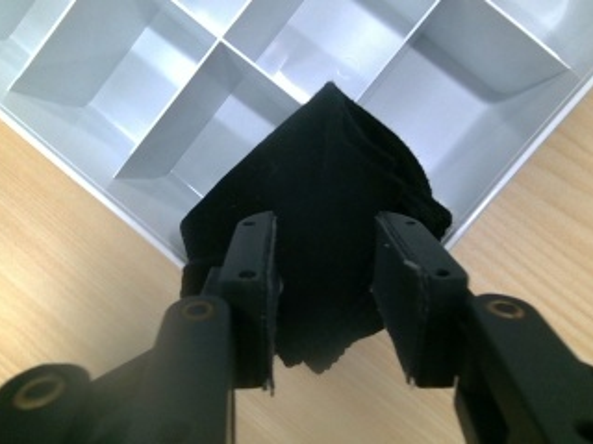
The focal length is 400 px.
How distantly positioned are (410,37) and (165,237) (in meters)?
0.132

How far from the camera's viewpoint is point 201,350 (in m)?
0.060

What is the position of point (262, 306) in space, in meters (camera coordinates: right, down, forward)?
(-0.006, 0.015, 0.074)

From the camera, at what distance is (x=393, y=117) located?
221 mm

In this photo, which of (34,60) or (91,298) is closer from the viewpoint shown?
(34,60)

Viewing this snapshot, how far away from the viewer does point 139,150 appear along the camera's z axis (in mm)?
178

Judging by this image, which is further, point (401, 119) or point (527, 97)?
point (401, 119)

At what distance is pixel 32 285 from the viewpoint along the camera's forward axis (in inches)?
9.47

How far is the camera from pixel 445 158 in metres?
0.220

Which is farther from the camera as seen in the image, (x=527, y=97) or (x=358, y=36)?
(x=358, y=36)

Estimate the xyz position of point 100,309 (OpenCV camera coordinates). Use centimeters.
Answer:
(-11.7, 5.3, 23.9)

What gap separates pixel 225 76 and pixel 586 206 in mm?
205

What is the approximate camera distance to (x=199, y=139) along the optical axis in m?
0.226

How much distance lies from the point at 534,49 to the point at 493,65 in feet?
0.096

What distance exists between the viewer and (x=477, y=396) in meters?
0.069

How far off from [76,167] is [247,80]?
0.101m

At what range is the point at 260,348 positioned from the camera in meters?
0.075
